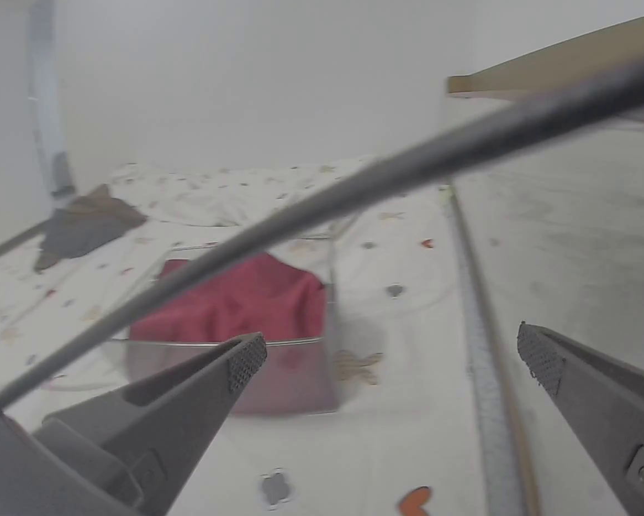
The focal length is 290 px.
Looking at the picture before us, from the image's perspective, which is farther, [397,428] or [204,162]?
[204,162]

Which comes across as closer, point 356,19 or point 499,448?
point 499,448

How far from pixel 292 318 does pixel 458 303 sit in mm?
283

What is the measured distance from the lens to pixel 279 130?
1.34 m

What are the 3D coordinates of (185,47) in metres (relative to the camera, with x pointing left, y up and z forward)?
(0.803, 1.060, 1.259)

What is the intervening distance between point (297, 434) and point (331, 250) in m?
0.44

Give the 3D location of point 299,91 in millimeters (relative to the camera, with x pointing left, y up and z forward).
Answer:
(135, 761, 1215)

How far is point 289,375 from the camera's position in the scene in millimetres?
319

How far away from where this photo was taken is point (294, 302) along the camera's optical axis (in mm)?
400

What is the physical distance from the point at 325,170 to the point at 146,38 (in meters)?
1.38

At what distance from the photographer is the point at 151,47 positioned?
4.325 ft

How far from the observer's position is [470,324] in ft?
1.37

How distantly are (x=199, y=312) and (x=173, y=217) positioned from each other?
85.6 centimetres

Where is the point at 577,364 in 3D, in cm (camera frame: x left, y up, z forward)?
(-6.3, -3.2, 5.6)

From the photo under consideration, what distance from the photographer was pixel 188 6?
1134 millimetres

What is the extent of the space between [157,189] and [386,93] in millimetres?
1226

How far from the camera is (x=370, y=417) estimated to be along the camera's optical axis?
33.8cm

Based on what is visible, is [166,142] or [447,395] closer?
[447,395]

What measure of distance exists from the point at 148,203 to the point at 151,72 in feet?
2.64

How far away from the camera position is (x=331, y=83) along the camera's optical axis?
115.6 centimetres

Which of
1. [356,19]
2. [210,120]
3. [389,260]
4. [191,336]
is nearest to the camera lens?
[191,336]

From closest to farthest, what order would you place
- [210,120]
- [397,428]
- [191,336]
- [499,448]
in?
[499,448]
[397,428]
[191,336]
[210,120]

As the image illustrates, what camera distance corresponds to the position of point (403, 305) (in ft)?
1.63
